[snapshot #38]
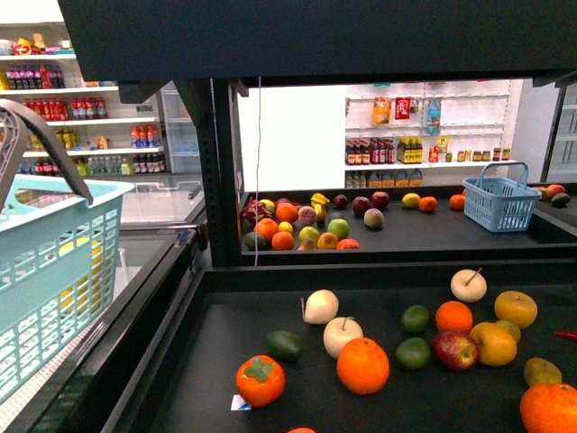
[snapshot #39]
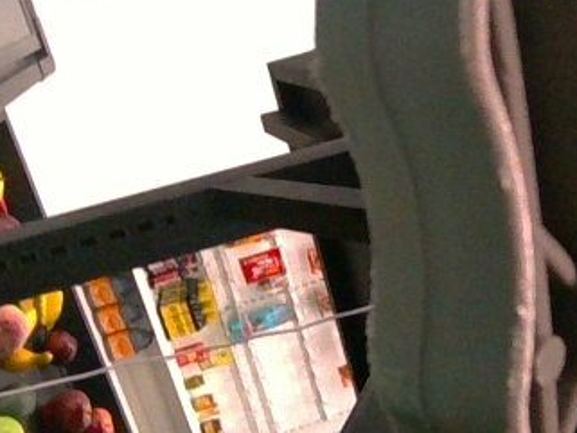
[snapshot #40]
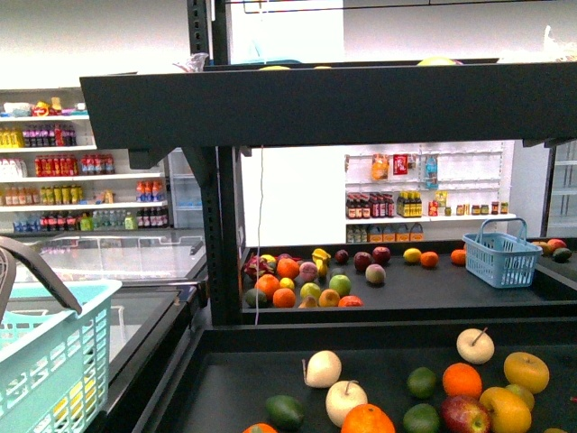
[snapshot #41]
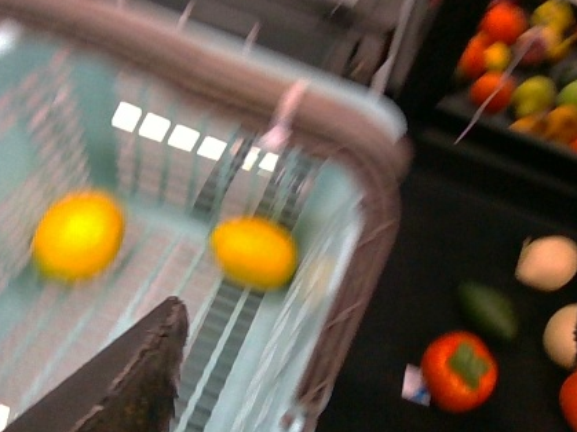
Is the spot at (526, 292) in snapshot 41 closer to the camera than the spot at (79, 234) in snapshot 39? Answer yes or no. No
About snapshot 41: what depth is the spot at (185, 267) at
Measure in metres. 0.490 m
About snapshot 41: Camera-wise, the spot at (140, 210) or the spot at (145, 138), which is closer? The spot at (145, 138)
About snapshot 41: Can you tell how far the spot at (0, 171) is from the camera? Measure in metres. 0.386 m
